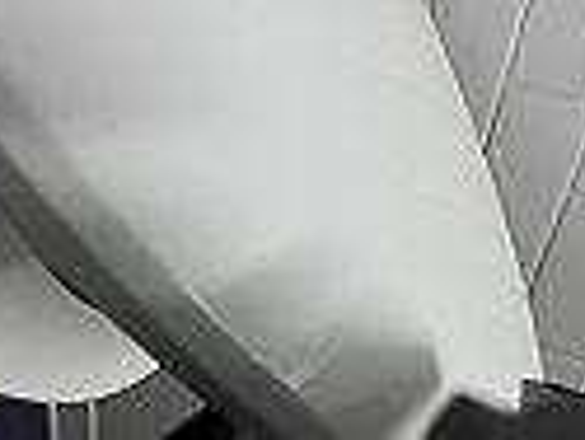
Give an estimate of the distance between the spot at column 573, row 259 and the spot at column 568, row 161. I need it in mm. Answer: 87 millimetres
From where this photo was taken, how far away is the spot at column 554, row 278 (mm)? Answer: 361 millimetres
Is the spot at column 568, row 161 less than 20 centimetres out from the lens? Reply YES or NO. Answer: NO
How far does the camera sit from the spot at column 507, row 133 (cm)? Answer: 34.4 centimetres
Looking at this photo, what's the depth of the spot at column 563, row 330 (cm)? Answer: 36.8 centimetres
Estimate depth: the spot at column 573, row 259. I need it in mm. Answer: 348 millimetres
